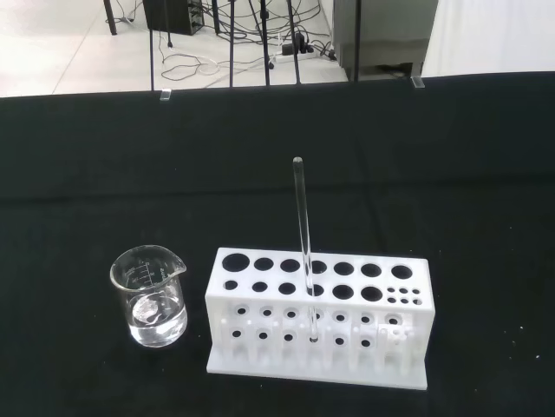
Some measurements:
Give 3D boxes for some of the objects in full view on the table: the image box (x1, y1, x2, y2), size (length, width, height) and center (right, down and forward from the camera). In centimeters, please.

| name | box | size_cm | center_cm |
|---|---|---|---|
| white test tube rack | [206, 248, 434, 389] | [22.5, 9.9, 9.0] | [4.4, 11.5, 56.4] |
| glass beaker | [110, 245, 187, 348] | [6.9, 6.8, 9.9] | [-13.6, 9.8, 58.5] |

